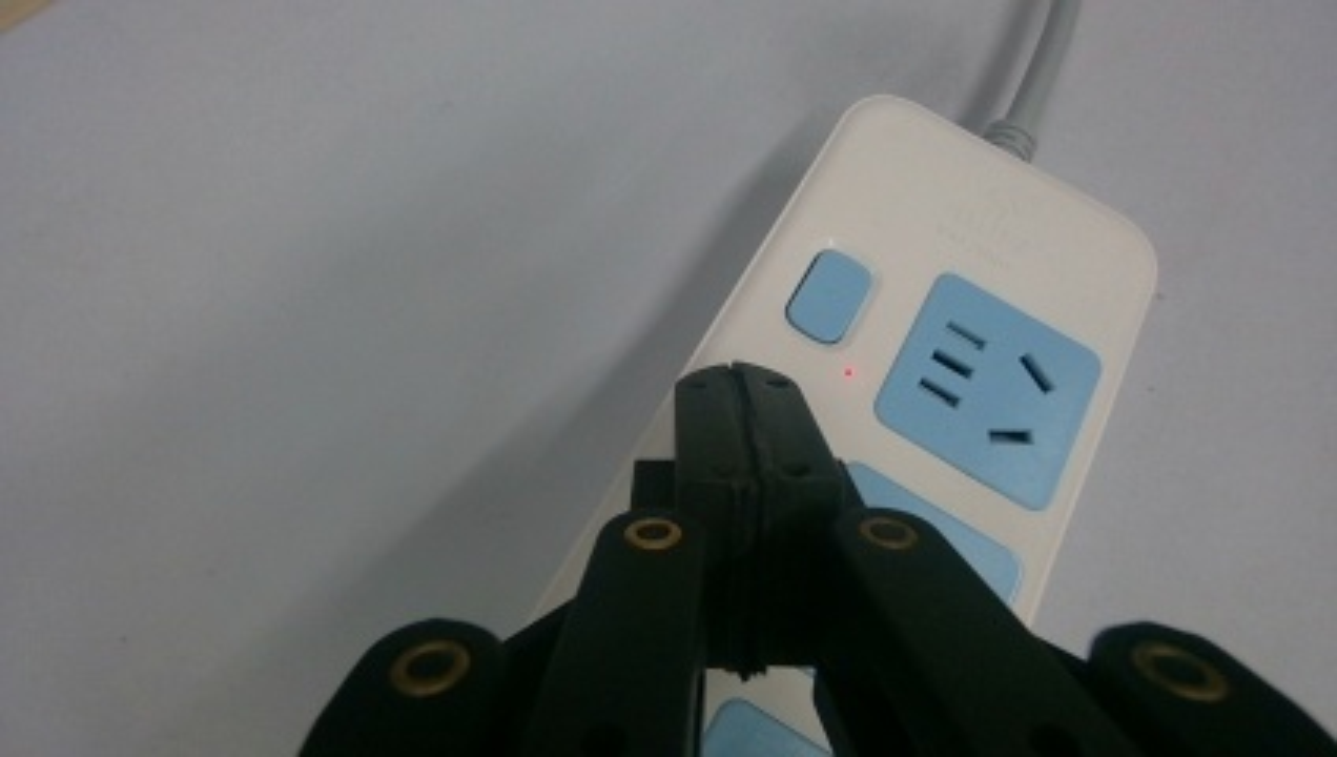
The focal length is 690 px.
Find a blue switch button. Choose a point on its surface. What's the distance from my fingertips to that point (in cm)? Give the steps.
Where the fingertips would meet: at (727, 424), depth ≈ 11.4 cm
Blue switch button: at (824, 304), depth ≈ 12.4 cm
Forward = object depth - fingertip depth = 12.4 - 11.4 = 1.0 cm
Right of the fingertips ≈ 1.9 cm
Down from the fingertips ≈ -2.1 cm
Distance = √(forward² + right² + down²) = √(1.0² + 1.9² + (-2.1)²) = 3.0 cm
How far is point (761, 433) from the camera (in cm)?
8.4
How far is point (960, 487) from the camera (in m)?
0.116
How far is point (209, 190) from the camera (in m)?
0.153
